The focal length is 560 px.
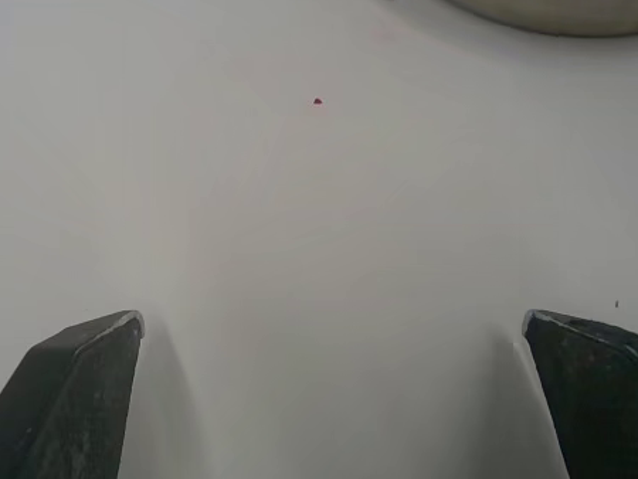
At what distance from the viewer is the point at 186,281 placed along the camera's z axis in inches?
4.58

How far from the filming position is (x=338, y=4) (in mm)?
169

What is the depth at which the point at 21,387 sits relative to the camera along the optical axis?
2.51 inches

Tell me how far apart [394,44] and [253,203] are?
6.6cm

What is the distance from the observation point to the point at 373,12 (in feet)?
0.547

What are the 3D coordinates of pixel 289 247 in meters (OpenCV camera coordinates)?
(-0.006, 0.002, 0.122)

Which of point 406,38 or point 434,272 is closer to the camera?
point 434,272

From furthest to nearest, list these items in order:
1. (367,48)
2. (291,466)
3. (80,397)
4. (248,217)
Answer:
(367,48) > (248,217) > (291,466) > (80,397)

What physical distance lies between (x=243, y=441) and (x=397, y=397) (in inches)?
1.19

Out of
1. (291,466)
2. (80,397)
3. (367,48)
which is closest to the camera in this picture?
(80,397)

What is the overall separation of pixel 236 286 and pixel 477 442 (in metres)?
0.056

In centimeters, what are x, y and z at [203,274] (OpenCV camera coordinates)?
(-2.5, 0.7, 11.7)

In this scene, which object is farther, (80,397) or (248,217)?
(248,217)

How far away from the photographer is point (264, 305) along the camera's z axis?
0.376 ft

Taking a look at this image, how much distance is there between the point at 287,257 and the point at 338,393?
3.1 cm

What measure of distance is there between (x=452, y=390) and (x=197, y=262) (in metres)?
0.058

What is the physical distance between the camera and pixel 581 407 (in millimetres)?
84

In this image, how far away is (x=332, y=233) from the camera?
4.88 inches

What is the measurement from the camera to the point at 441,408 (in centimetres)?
10.5

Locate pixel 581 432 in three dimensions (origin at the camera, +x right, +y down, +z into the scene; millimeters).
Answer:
(39, 29, 83)

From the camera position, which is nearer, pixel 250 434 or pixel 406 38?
pixel 250 434

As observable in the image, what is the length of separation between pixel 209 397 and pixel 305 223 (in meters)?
0.044

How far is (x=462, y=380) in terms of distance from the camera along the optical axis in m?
0.107
